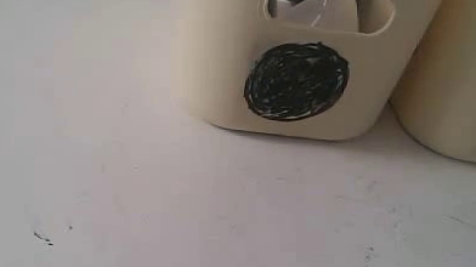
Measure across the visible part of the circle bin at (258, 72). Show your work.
Physical size ≈ 15.8 cm
Edges: (177, 21), (429, 21)
Size in the image = 429 − 177 = 252 px
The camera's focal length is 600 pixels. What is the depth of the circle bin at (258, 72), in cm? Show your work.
Depth = focal length × physical size ÷ size in the image = 600 × 15.8 ÷ 252 = 37.6 cm
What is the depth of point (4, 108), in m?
0.398
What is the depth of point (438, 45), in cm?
42.9
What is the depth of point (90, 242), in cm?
31.5
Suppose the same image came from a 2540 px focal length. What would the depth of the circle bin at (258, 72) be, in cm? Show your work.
Depth = focal length × physical size ÷ size in the image = 2540 × 15.8 ÷ 252 = 159.3 cm
